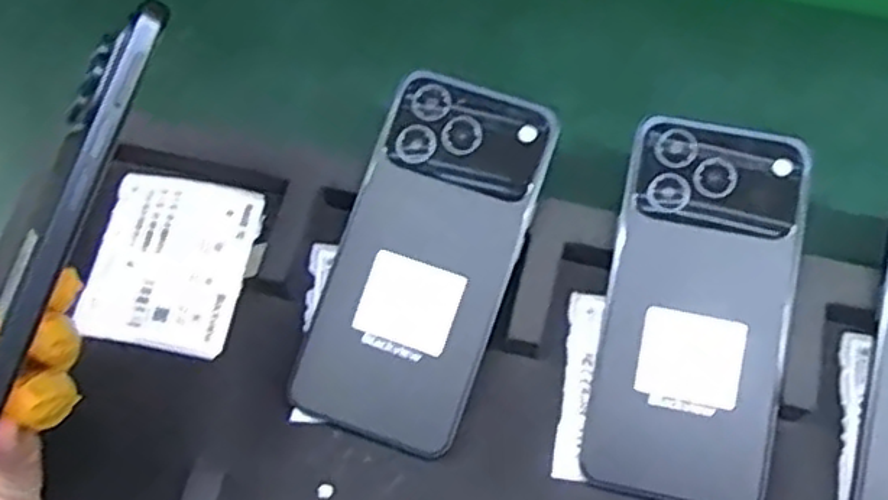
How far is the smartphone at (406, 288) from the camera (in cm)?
37.3
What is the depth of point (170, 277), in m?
0.398
